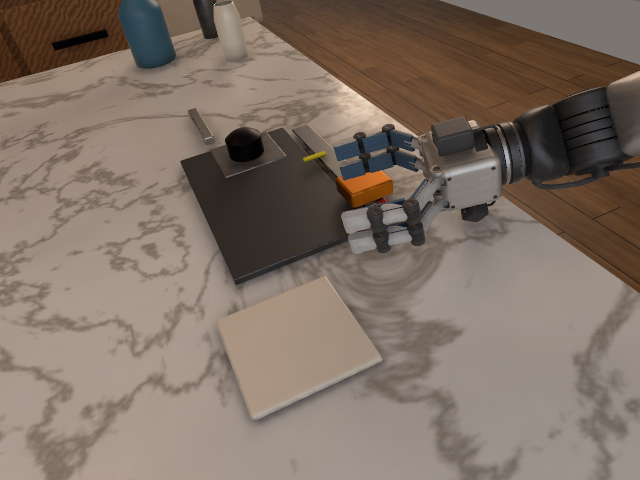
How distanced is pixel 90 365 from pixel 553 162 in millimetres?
504

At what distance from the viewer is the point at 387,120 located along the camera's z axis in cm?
83.1

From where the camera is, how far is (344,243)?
1.981ft

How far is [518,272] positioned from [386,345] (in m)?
0.168

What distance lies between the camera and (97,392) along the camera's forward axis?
0.484 meters

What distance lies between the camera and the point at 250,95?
3.255 ft

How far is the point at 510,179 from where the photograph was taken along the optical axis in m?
0.505

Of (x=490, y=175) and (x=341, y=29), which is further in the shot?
(x=341, y=29)

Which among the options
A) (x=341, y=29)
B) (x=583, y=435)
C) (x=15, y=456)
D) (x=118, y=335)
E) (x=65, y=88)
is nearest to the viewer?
(x=583, y=435)

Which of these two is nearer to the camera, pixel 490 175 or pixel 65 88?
pixel 490 175

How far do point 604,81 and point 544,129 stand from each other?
9.277 ft

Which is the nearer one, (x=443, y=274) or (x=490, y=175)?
(x=490, y=175)

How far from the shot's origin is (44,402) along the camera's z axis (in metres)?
0.484

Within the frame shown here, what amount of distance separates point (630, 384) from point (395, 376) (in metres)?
0.193

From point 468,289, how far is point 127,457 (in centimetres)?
35.8

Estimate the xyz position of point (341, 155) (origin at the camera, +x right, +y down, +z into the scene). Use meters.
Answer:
(0.025, -0.098, 0.580)

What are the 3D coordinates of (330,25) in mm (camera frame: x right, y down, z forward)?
(90, -1844, 4296)

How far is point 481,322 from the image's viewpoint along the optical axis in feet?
1.590

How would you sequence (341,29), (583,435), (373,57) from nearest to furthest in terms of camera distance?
(583,435) → (373,57) → (341,29)

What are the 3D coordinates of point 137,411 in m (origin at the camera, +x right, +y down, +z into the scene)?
(-0.168, 0.158, 0.461)

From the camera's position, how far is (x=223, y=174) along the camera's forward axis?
0.748 meters

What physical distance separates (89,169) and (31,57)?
105.42 inches

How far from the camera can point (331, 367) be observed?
0.459 meters
